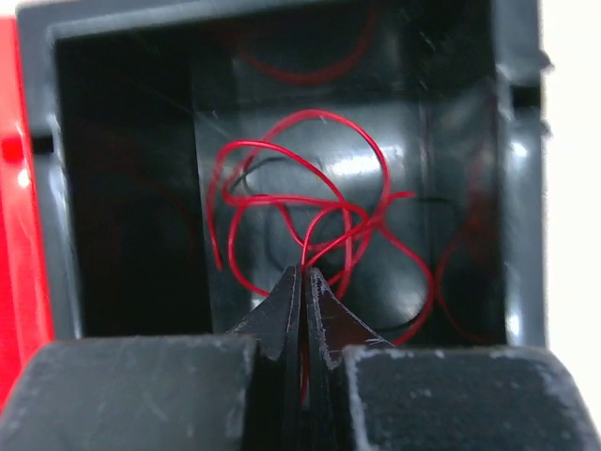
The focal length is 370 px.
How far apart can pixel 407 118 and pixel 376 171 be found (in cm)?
2.5

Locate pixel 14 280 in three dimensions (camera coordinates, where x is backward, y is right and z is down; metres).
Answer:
(-0.095, -0.076, 0.013)

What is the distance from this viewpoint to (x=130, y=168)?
113 millimetres

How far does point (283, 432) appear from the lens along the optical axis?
6.8 cm

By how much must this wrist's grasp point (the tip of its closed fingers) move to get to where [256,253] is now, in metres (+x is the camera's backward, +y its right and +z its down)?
(-0.014, -0.021, -0.008)

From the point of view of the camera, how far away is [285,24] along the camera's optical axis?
88 millimetres

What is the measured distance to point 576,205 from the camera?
148mm

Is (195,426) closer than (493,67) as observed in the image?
Yes

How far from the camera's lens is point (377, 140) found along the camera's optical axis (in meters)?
0.15

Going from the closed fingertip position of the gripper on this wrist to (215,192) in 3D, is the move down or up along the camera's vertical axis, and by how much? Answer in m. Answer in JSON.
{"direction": "up", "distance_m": 0.035}

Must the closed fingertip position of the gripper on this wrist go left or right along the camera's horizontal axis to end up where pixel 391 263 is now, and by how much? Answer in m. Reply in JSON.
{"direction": "right", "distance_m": 0.037}

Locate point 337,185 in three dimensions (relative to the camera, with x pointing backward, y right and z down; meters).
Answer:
(-0.157, 0.013, -0.019)

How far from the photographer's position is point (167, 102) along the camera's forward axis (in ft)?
0.42

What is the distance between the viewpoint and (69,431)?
0.095 ft

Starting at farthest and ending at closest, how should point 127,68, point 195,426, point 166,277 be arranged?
point 166,277 → point 127,68 → point 195,426

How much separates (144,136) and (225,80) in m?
0.03

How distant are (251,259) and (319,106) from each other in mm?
72

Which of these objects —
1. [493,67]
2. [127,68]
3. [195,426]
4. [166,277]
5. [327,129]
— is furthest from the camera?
[327,129]

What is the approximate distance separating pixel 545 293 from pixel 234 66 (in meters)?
0.10

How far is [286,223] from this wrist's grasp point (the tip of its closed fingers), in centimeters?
2.5

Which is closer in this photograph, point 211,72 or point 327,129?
point 211,72

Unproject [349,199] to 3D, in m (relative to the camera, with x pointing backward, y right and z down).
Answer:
(-0.157, 0.018, -0.013)

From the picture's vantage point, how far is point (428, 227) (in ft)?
0.50

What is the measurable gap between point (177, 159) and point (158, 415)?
125mm

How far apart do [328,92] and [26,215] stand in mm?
109

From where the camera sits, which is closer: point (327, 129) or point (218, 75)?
point (218, 75)

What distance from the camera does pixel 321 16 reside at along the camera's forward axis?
0.09 m
